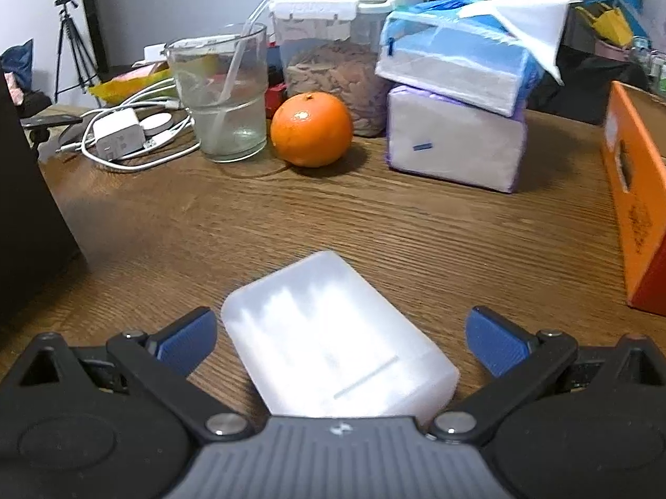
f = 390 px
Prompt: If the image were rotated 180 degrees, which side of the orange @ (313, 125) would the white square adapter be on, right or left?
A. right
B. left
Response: A.

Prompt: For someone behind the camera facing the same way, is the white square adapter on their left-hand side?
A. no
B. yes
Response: B.

